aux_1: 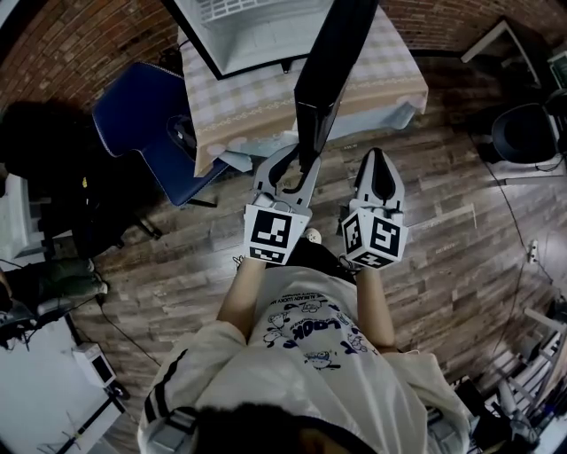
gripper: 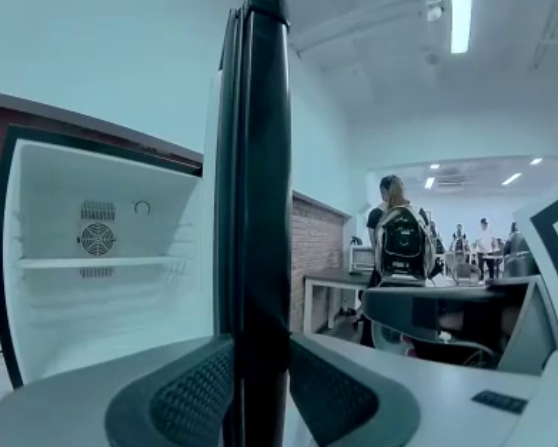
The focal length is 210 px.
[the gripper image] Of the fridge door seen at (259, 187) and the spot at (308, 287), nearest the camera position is the fridge door seen at (259, 187).
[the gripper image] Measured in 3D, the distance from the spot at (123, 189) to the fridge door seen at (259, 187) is 1.8 feet.
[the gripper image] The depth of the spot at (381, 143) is 9.3 feet.
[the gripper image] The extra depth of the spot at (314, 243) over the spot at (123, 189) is 5.6 feet.
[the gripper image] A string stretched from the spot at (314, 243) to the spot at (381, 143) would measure 6.0 feet.
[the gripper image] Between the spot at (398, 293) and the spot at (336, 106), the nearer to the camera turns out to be the spot at (398, 293).
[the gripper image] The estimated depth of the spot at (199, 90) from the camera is 2.8 feet.
